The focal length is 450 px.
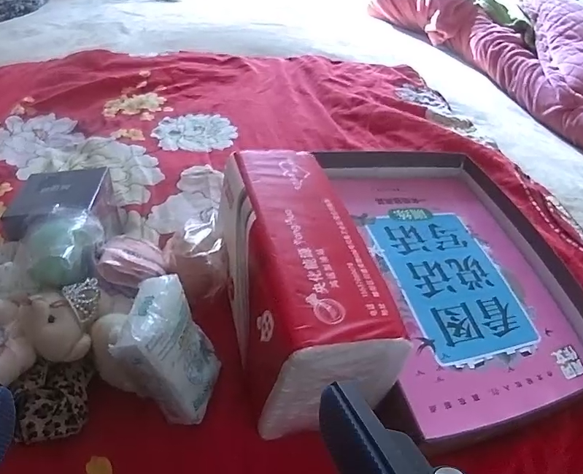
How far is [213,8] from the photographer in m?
1.149

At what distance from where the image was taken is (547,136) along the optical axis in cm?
72.9

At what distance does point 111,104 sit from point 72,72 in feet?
0.462

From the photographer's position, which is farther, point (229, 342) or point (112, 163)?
point (112, 163)

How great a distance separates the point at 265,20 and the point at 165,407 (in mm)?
1058

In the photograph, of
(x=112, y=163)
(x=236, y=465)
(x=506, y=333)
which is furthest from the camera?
(x=112, y=163)

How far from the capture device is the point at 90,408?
24.0 cm

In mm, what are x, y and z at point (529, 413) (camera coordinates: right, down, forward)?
(165, 108, 253)

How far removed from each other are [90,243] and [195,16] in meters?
0.996

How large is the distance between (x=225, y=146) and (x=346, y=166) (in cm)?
14.2

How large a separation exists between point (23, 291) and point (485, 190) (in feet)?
1.511

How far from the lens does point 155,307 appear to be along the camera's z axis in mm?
224

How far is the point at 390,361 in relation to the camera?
229 mm

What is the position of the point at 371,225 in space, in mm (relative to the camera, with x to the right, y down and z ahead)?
(75, -11, 418)

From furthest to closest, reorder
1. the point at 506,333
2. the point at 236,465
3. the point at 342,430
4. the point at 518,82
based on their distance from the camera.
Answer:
the point at 518,82
the point at 506,333
the point at 236,465
the point at 342,430

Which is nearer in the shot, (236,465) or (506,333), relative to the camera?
(236,465)

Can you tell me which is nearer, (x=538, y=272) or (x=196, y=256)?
(x=196, y=256)

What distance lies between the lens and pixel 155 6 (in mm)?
1162

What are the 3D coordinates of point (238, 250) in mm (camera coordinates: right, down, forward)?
(-34, 8, 285)

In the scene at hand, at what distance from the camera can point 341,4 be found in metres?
1.376

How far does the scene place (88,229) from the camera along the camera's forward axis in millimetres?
265

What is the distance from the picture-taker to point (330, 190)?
0.310 meters

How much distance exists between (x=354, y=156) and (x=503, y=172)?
21.5cm
